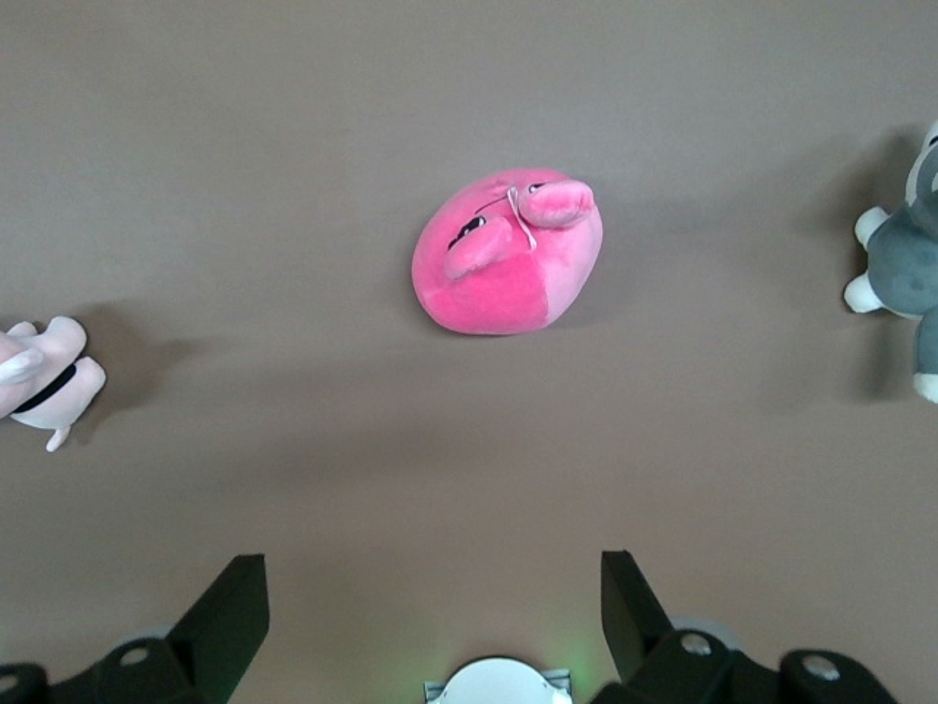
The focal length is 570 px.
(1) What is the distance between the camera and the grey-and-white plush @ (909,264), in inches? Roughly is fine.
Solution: 21in.
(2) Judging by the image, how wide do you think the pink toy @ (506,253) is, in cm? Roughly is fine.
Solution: 17cm.
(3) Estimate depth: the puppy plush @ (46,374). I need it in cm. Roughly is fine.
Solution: 56cm.
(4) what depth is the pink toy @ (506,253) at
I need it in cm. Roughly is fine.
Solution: 46cm.
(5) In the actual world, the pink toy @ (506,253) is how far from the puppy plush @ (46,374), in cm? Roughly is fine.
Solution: 48cm.
